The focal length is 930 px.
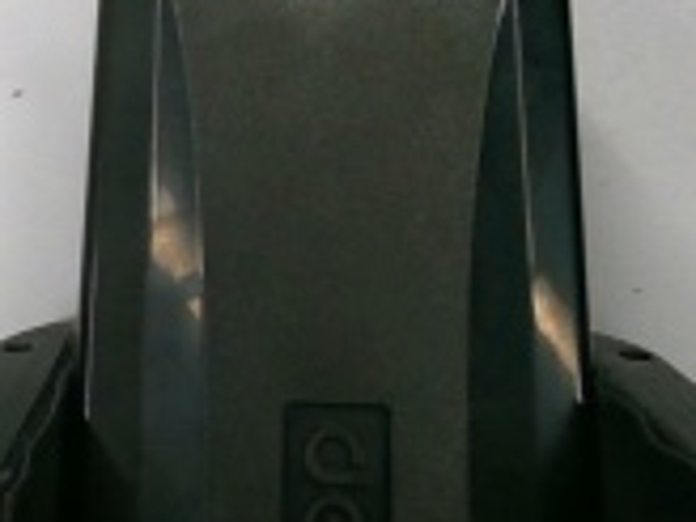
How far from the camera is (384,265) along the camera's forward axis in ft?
0.256

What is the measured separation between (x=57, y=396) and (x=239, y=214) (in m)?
0.022

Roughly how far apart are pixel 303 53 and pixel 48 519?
1.78 inches

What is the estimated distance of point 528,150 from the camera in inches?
3.27

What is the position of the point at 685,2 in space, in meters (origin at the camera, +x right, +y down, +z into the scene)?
(0.050, -0.038, 0.149)

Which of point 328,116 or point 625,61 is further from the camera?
point 625,61

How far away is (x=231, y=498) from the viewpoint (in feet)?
0.231

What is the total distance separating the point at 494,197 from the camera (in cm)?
8.1

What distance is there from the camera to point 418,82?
0.083 metres

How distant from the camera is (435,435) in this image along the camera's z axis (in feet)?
0.244

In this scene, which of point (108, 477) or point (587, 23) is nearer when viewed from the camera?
point (108, 477)

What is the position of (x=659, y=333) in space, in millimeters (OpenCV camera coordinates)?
(42, 10, 133)

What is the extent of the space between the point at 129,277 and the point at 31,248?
0.145 feet

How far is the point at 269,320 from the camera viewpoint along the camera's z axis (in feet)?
0.247

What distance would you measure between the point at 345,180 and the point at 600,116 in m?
0.072

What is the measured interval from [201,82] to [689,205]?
8.5 centimetres

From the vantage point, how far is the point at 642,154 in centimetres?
14.0

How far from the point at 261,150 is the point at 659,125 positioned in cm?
8.2

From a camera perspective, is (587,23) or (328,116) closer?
(328,116)

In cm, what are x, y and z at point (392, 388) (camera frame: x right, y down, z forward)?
(0.3, 1.0, 7.5)

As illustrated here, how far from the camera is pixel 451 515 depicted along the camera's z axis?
0.073m
